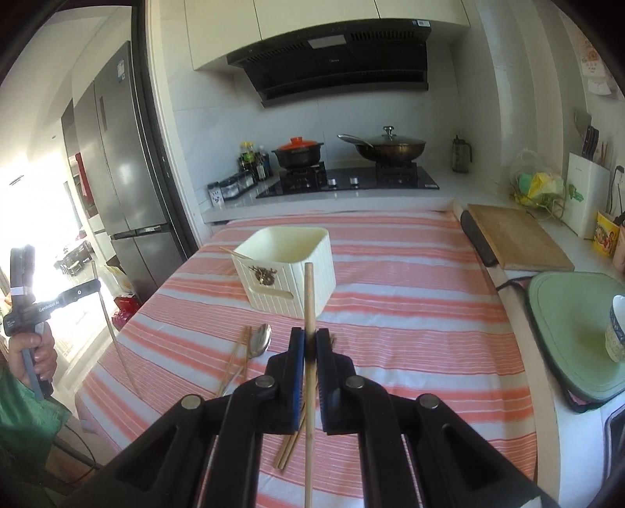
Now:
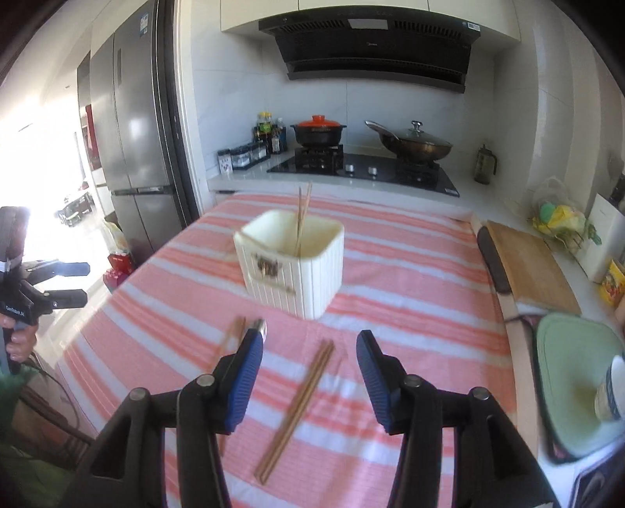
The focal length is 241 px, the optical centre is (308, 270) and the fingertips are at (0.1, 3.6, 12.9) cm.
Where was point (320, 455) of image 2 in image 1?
[335, 439]
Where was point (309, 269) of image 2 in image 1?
[301, 271]
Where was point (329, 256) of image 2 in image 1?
[318, 258]
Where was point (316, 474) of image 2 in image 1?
[333, 457]
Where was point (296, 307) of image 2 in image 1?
[295, 308]
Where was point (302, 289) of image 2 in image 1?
[298, 291]
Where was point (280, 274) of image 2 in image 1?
[276, 281]
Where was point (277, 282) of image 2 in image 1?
[275, 289]
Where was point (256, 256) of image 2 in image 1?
[253, 269]
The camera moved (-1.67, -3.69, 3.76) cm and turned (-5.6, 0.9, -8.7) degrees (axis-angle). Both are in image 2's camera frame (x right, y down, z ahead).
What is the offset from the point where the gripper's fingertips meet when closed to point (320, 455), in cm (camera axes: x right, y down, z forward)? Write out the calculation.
In image 1: (335, 439)
Lens distortion: too large to triangulate
Estimated depth: about 22.8 cm
Right of the camera: about 1.4 cm
Down from the camera: about 22.6 cm
From the fingertips = (right, down, depth) - fingertips = (1.4, 22.6, 22.8) - (0.1, 3.6, 12.9) = (1.3, 19.0, 9.9) cm
Between the fingers? no
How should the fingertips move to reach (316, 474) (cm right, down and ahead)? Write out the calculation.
In image 1: (333, 457)
Lens distortion: too large to triangulate
Estimated depth: about 20.8 cm
Right of the camera: about 1.0 cm
Down from the camera: about 24.2 cm
From the fingertips = (right, down, depth) - fingertips = (1.0, 24.2, 20.8) - (0.1, 3.6, 12.9) = (0.9, 20.6, 7.9) cm
Between the fingers? no
